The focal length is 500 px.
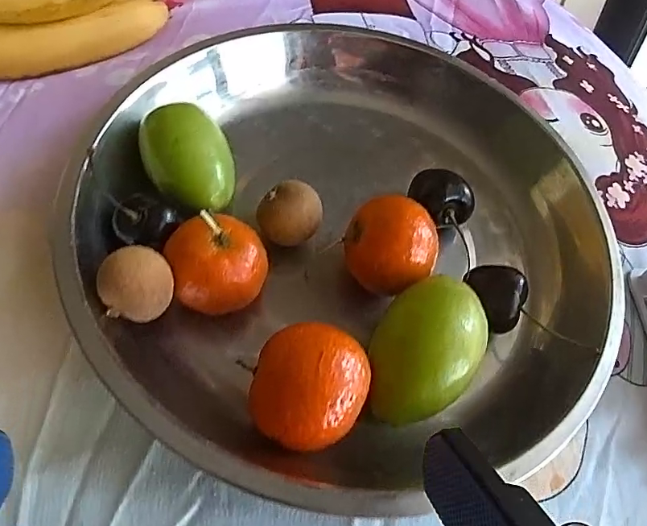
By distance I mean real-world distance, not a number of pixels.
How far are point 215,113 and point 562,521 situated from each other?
0.777 feet

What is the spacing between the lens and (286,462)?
0.460 ft

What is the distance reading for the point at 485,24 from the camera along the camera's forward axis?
1.151 ft

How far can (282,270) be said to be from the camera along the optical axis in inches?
7.78

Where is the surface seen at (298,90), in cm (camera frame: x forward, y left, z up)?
(25.6, 1.0, 9.2)

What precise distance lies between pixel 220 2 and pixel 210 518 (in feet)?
1.072

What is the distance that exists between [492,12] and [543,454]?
36.0 cm

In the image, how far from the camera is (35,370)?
153 millimetres

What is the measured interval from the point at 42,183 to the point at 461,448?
0.206 metres

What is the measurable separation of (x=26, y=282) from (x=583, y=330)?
0.743 feet

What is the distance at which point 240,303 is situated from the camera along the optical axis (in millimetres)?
172

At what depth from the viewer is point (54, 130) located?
223mm

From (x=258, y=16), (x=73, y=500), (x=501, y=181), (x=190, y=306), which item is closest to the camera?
(x=73, y=500)

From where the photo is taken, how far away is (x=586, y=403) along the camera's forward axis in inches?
5.98

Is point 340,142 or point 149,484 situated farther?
point 340,142

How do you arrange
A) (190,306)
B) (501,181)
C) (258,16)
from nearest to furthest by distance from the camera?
1. (190,306)
2. (501,181)
3. (258,16)

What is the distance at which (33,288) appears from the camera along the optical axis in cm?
17.2

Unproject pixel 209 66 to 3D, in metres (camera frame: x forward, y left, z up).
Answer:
(0.229, 0.053, 0.099)

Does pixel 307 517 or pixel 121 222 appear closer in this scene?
pixel 307 517

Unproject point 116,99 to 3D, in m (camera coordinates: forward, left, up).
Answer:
(0.198, 0.089, 0.074)

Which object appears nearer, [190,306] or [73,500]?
[73,500]

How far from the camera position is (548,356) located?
0.605 feet

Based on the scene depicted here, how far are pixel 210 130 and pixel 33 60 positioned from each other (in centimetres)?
15.0
